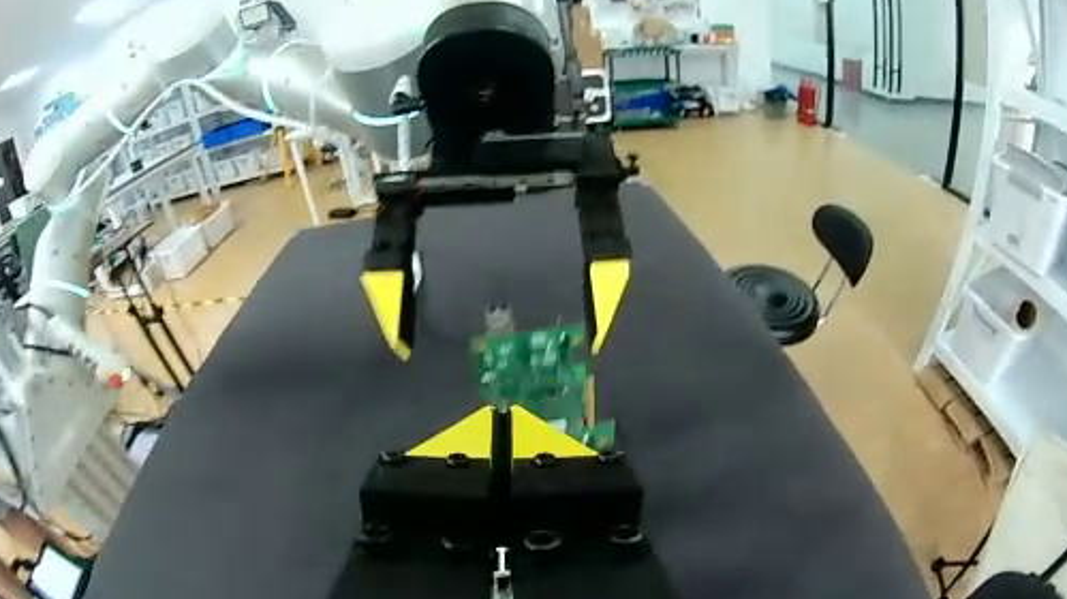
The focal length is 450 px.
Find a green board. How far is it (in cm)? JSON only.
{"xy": [535, 371], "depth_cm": 26.5}
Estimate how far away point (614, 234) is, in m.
0.21
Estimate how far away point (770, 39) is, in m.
3.83
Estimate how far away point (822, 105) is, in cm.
345.4
